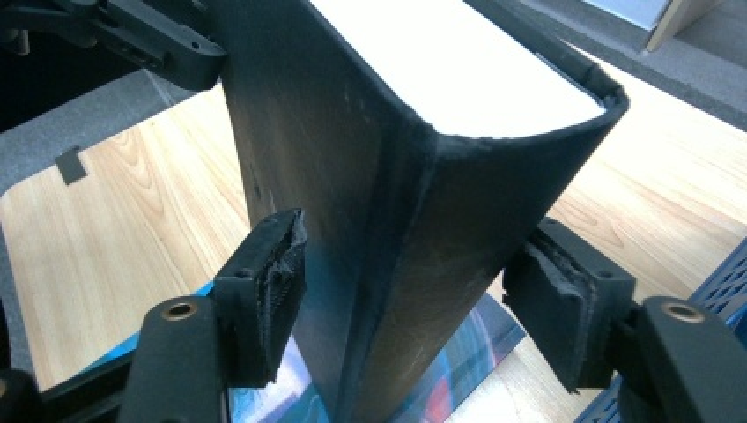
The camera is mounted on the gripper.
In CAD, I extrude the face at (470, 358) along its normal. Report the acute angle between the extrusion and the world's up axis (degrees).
8 degrees
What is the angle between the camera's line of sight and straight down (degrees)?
33 degrees
